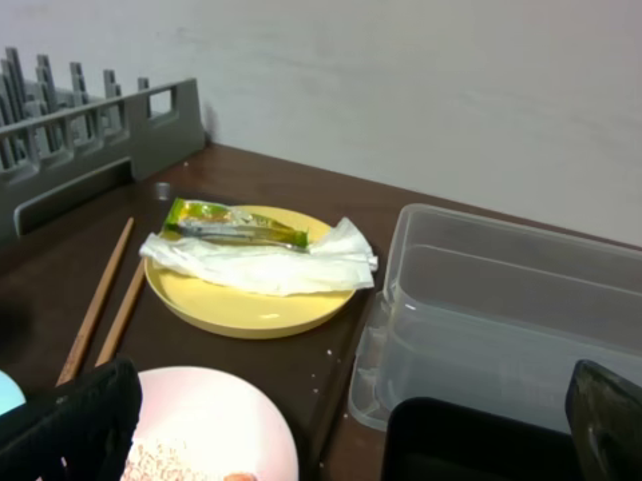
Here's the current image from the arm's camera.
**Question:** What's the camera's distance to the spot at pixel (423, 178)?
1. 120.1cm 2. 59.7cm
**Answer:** 2

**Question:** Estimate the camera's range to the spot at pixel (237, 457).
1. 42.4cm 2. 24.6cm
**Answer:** 2

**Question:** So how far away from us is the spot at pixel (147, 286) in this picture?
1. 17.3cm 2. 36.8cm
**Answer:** 2

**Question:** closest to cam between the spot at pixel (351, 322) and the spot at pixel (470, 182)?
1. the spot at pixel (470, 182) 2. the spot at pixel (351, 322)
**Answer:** 2

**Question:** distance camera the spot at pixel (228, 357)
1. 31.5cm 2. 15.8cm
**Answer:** 1

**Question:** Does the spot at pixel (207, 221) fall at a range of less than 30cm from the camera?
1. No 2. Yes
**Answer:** 1

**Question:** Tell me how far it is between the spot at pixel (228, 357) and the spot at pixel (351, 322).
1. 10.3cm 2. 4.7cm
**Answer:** 1

